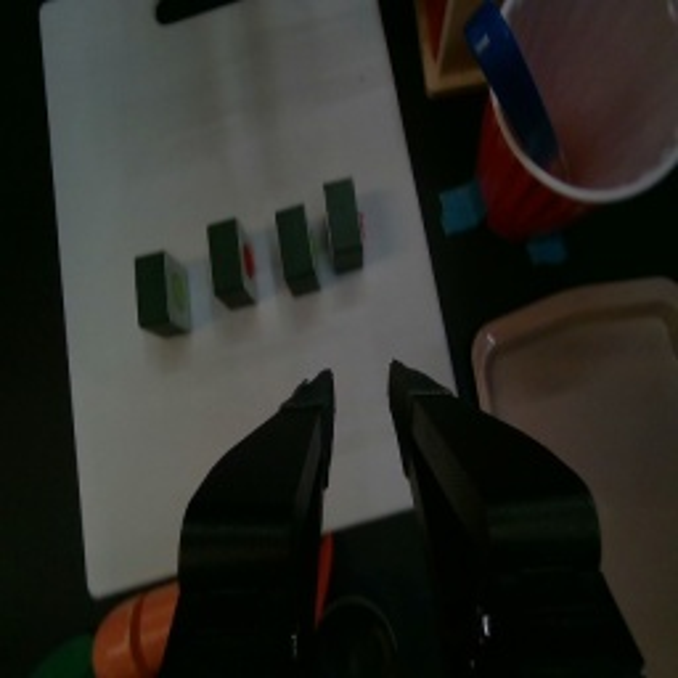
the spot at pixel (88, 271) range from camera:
31.8 centimetres
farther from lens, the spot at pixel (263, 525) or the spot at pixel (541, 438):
the spot at pixel (541, 438)
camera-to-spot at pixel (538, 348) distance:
28.5 centimetres
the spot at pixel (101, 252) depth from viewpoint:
31.9 centimetres
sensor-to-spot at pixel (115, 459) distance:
29.6 centimetres
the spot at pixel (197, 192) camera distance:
32.0 centimetres
